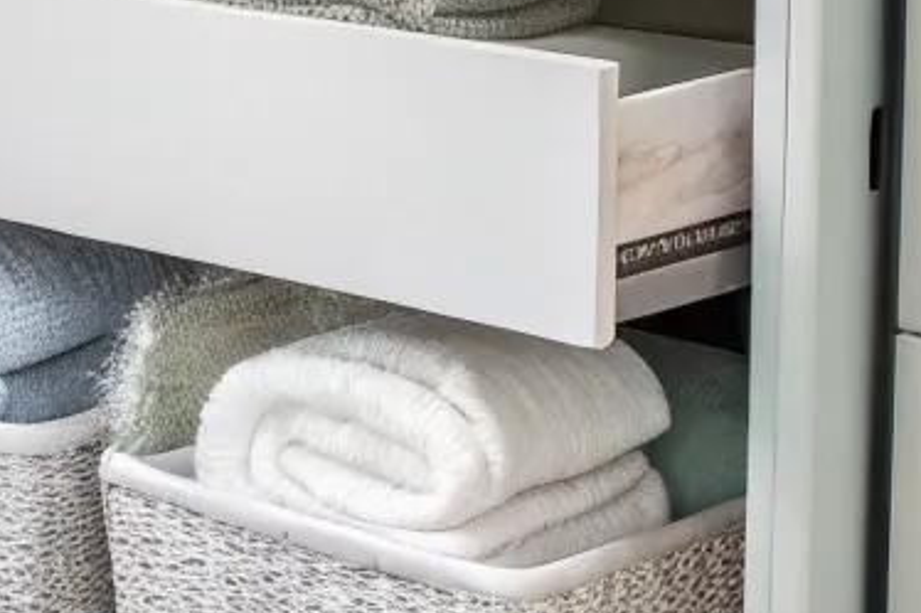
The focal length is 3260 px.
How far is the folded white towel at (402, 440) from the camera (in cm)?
152.6
